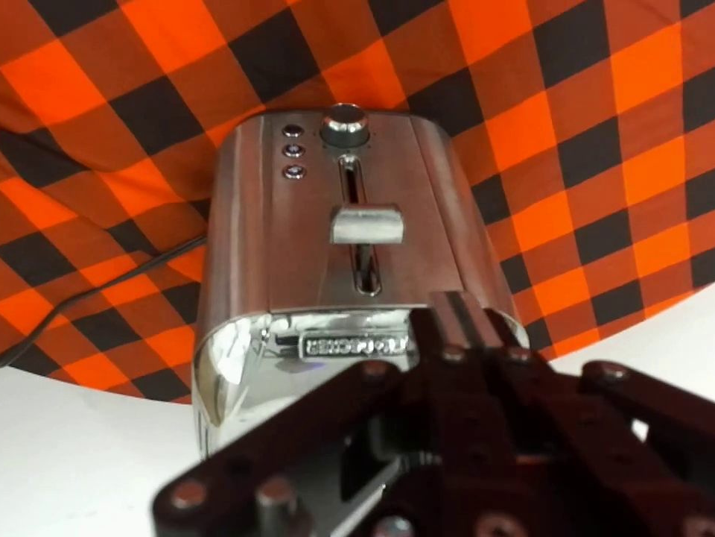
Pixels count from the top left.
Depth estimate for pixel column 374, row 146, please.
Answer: About 29.3 cm.
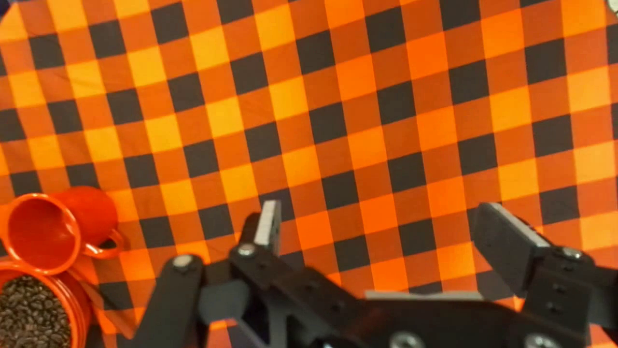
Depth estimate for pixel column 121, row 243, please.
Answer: About 45.0 cm.
